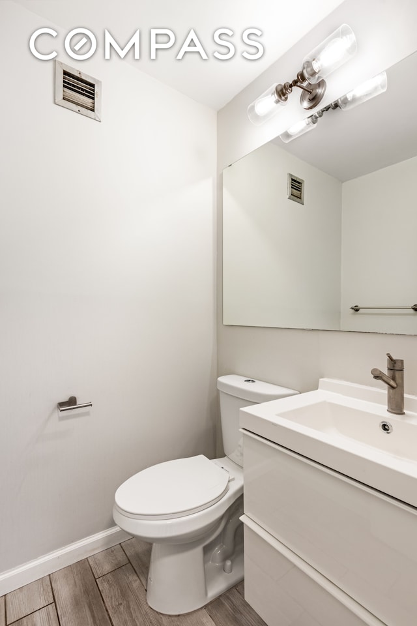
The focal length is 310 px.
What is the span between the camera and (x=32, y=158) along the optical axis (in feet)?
4.23

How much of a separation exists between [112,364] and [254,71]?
5.40ft

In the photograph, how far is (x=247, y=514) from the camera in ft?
3.40

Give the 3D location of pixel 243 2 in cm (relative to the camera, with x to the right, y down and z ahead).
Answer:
(14, -126, 127)

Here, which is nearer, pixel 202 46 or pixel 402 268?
pixel 402 268

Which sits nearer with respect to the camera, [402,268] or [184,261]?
[402,268]

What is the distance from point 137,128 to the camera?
158 cm

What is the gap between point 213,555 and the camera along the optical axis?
1308mm

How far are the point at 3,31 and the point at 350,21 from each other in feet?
4.43

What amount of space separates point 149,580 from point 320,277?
1.38 meters

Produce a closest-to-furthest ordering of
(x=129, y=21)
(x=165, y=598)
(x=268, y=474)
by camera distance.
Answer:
(x=268, y=474), (x=165, y=598), (x=129, y=21)

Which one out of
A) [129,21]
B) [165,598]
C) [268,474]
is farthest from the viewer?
[129,21]

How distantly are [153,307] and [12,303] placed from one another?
2.06 ft

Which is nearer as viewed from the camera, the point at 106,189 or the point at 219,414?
the point at 106,189

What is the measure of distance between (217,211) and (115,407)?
126 centimetres

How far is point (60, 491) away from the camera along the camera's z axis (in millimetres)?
1360

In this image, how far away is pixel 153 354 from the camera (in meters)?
1.64

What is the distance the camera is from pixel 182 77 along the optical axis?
5.38ft

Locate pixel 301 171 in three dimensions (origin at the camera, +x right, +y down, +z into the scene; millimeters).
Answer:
(434, -654, 1453)

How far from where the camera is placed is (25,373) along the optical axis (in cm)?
128

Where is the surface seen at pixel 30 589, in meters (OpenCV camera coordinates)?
(-0.71, 1.10, 1.24)

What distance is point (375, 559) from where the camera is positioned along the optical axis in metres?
0.67

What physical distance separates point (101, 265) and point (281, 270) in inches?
34.1
